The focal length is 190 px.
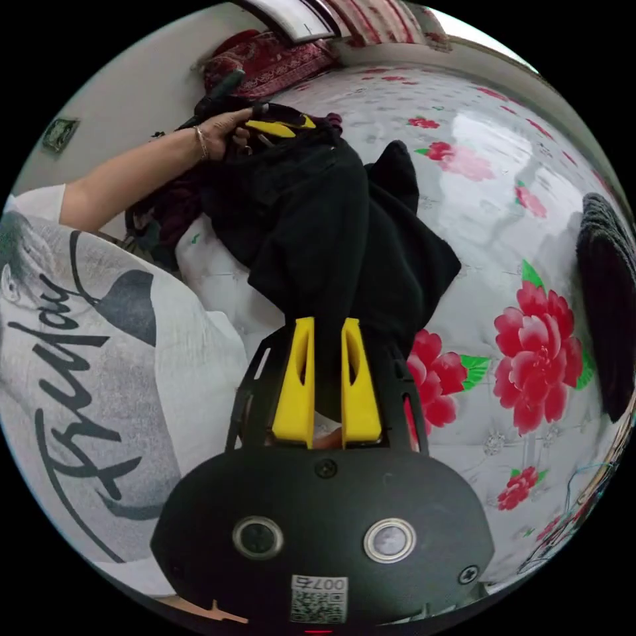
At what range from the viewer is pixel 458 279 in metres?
0.215

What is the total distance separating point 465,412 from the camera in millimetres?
188

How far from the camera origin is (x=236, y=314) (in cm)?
32.9

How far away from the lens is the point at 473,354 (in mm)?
197

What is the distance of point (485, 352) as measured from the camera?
189 mm

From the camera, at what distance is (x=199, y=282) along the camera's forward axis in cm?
40.1

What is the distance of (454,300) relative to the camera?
21.4 cm

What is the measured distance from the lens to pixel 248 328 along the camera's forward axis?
322 millimetres

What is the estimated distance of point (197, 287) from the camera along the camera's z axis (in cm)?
40.3
